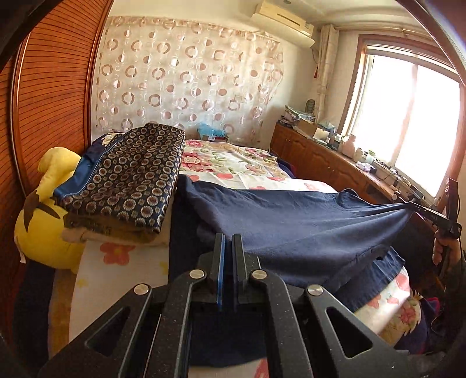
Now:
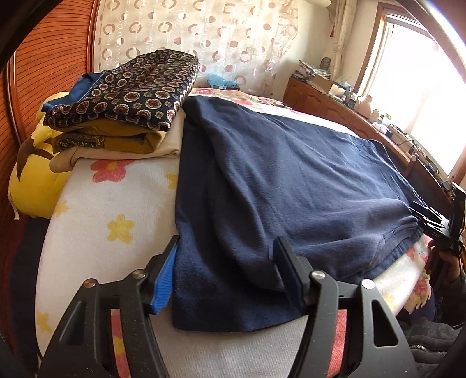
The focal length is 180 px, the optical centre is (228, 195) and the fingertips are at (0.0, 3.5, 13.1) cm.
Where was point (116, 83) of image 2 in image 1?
[113, 169]
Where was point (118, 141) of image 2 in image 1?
[120, 232]
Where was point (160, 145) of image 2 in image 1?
[154, 237]
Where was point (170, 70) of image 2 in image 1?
[158, 160]
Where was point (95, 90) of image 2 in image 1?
[96, 177]
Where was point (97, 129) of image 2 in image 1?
[103, 221]
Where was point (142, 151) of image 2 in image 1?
[140, 241]
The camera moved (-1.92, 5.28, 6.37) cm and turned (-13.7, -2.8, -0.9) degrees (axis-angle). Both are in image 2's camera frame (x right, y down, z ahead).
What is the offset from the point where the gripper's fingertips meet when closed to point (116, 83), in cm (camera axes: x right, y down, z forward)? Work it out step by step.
Same point in image 1: (113, 169)
Lens distortion: too large to triangulate
Depth by eye ≈ 18.2 cm
Right of the camera ≈ -16.0 cm
Down from the camera ≈ -16.0 cm
Offset = (right, down, depth) - fingertips = (-16.0, -16.0, 18.2) - (0.0, 3.5, 13.1) = (-16.0, -19.5, 5.1) cm
Would closing now pinch that exact spot? no
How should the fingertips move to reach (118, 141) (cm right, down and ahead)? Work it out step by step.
Same point in image 1: (120, 232)
Lens distortion: too large to triangulate
Depth by eye ≈ 15.5 cm
Right of the camera ≈ -11.4 cm
Down from the camera ≈ -5.7 cm
Offset = (right, down, depth) - fingertips = (-11.4, -5.7, 15.5) - (0.0, 3.5, 13.1) = (-11.4, -9.2, 2.4) cm
Would closing now pinch that exact spot? no
